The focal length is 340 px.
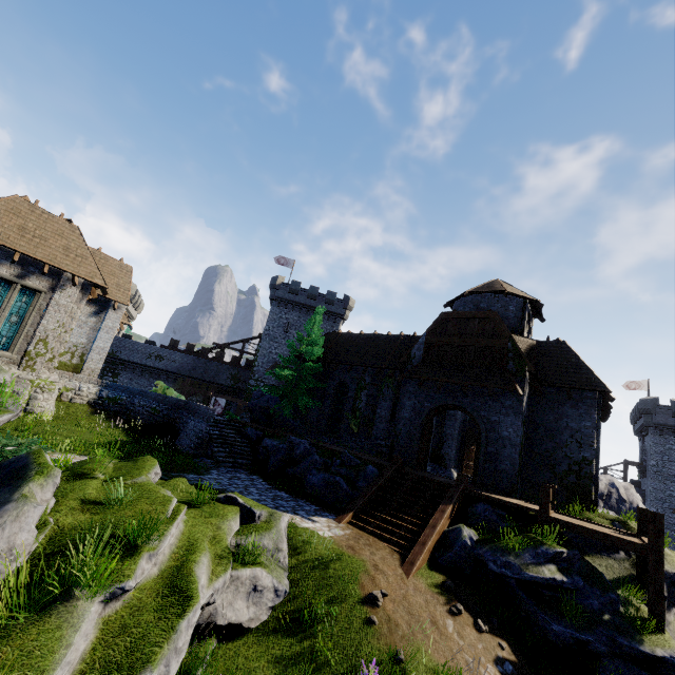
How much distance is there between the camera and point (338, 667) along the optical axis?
713 centimetres

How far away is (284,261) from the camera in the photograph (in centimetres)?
4834

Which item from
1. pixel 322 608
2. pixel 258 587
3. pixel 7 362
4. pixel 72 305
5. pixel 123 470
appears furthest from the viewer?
pixel 72 305

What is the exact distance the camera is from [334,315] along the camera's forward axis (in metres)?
46.5

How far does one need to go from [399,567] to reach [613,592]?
684cm

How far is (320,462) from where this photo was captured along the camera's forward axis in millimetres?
16359

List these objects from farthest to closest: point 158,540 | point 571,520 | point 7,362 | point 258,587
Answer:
point 7,362 → point 571,520 → point 258,587 → point 158,540

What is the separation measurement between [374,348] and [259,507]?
1723 centimetres

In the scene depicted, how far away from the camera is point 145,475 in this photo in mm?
8969

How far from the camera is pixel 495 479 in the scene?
15.7 m

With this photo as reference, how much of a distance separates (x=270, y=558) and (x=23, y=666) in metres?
5.21

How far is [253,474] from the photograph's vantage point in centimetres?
1700

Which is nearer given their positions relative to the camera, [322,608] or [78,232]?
[322,608]

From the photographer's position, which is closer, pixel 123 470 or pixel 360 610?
pixel 360 610

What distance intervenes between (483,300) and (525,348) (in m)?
4.09

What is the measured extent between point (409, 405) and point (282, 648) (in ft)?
43.7

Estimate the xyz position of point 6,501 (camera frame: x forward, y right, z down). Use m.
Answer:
(5.35, -5.24, 2.60)

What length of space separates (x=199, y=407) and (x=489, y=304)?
19.3 m

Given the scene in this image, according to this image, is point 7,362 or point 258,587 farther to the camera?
point 7,362

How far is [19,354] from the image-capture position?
17484 millimetres

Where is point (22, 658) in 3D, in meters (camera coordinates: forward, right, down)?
(4.21, -3.93, 4.01)

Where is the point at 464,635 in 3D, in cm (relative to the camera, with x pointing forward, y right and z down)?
(873, 329, 770)

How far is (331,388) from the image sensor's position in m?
26.4
